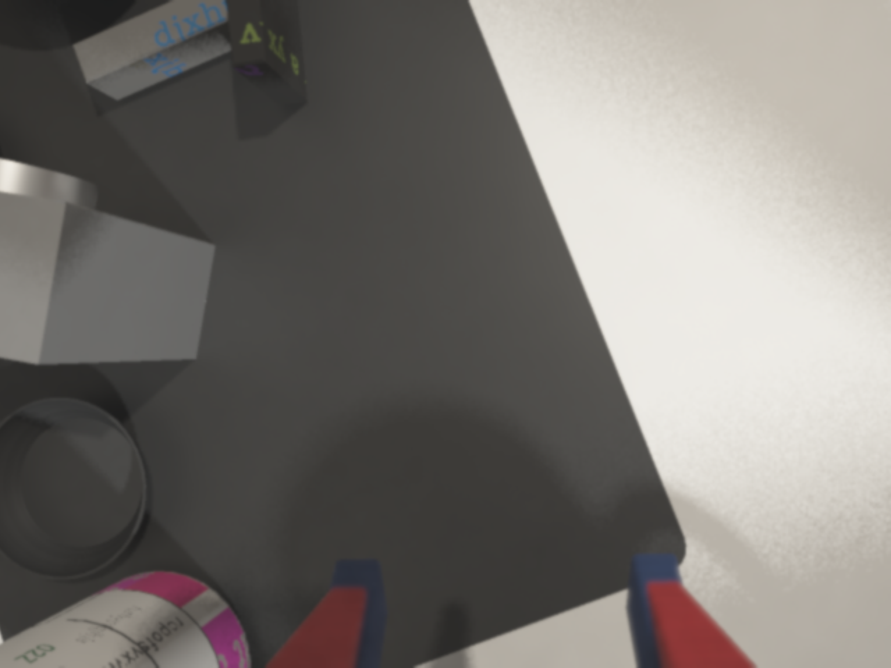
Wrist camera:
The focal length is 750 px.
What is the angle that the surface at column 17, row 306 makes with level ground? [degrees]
0 degrees.
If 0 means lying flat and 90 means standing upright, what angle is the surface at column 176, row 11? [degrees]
0 degrees.
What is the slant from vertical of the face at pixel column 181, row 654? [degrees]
0 degrees.
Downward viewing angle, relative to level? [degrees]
81 degrees.
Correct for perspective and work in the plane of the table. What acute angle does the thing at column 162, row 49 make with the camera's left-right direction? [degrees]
21 degrees.
